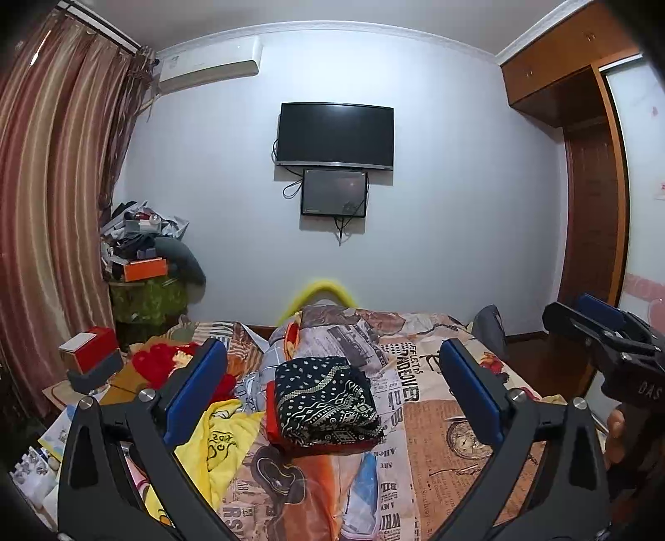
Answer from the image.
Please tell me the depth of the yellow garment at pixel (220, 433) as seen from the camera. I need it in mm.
394 mm or so.
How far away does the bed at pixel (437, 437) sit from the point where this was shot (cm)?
Estimated at 40.5 cm.
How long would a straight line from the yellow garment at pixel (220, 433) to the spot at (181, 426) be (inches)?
Roughly 17.8 in in a straight line.
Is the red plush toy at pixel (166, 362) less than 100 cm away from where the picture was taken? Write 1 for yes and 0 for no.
1
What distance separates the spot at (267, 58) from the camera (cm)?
I'd say 132.6 cm.
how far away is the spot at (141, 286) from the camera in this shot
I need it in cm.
Close to 116.5 cm.
